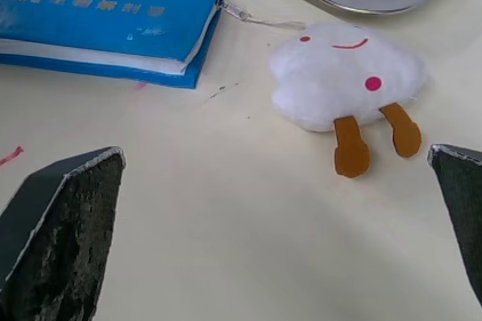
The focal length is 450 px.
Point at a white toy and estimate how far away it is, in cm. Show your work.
Pixel: (346, 80)
Endpoints: (300, 33), (414, 153)
Apparent size = √((414 - 300)² + (153 - 33)²) = 166 px
Actual size ≈ 9.6 cm
Distance from the camera = focal length × actual size / apparent size = 450 × 9.6 / 166 = 26.0 cm
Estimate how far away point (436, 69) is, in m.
0.270
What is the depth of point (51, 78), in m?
0.284
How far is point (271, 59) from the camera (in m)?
0.275
